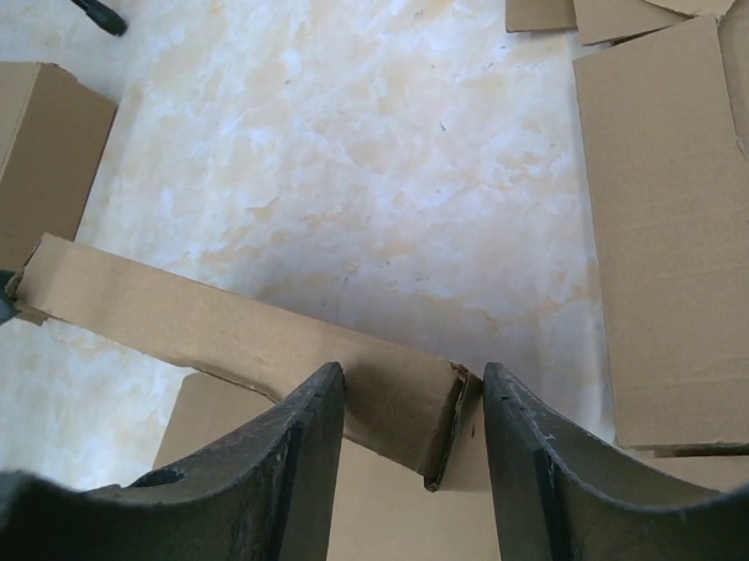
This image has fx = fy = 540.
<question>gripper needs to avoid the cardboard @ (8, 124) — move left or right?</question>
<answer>right</answer>
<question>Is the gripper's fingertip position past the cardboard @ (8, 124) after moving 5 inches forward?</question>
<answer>no</answer>
